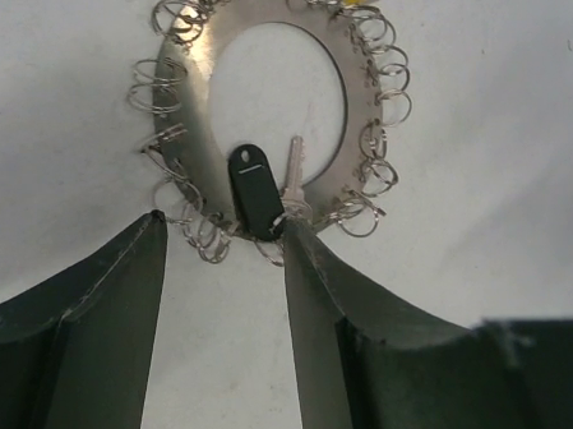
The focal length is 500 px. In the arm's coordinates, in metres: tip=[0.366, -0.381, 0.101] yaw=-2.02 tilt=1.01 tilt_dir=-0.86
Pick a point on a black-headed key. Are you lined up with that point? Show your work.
Black-headed key: pixel (254, 187)
Where the gripper would land, going straight down: (127, 208)
Error right in the image ~ 0.061 m
Error up in the image ~ 0.009 m
Image right, in the arm's axes = (cos(yaw), sin(yaw)) = (cos(-2.02), sin(-2.02)) = (-0.434, -0.901)
Image up, in the arm's axes = (-sin(yaw), cos(yaw)) = (0.901, -0.434)
Move = error right * image right + error up * image up = 0.061 * (-0.434, -0.901) + 0.009 * (0.901, -0.434) = (-0.018, -0.059) m
Goal = tip + move = (0.366, -0.381) + (-0.018, -0.059) = (0.348, -0.440) m
Distance to move = sqrt((-0.018)**2 + (-0.059)**2) = 0.062 m
Lined up (within 0.02 m)? 0.062 >= 0.02, so no
